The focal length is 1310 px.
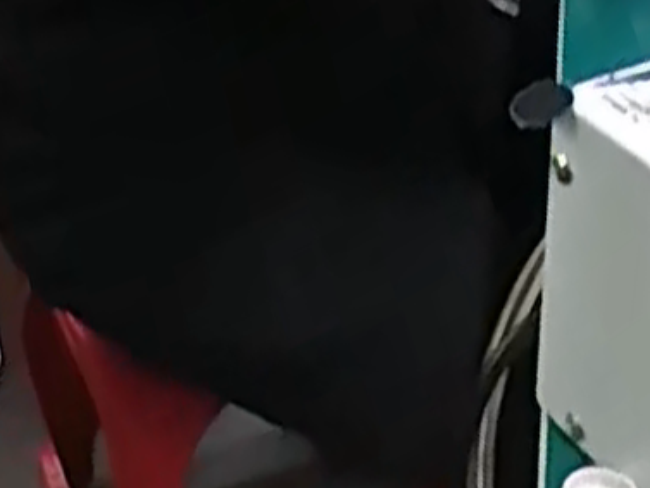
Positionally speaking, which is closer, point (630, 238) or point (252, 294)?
point (630, 238)

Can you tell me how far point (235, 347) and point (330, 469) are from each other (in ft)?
0.602

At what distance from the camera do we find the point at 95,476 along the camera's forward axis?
1.358m

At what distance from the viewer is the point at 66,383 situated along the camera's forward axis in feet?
4.099

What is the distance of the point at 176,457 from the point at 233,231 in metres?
0.234

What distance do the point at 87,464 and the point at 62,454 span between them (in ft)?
0.119

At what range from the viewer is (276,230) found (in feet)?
3.942

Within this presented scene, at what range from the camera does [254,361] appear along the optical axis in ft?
4.404

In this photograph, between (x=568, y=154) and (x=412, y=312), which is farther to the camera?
(x=412, y=312)

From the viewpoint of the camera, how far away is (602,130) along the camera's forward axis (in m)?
0.310

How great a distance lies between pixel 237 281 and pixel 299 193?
4.29 inches

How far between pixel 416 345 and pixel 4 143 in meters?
0.571

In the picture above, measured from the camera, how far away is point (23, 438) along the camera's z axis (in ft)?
4.365

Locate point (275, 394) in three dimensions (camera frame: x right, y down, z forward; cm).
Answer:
(-5.3, 15.8, 137.4)

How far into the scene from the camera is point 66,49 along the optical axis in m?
0.859

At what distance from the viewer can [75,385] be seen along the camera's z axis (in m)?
1.252

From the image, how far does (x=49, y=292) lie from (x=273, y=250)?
21.6 cm

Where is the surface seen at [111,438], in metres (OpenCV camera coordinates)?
(-0.164, 0.150, 1.004)

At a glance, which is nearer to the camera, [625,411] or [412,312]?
[625,411]

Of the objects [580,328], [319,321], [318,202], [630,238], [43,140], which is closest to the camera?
[630,238]

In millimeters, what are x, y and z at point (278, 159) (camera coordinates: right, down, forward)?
(-40, -72, 1125)

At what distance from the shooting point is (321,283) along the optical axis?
130.0cm

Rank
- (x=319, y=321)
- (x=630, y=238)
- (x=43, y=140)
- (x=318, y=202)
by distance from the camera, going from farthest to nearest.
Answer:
(x=319, y=321)
(x=318, y=202)
(x=43, y=140)
(x=630, y=238)
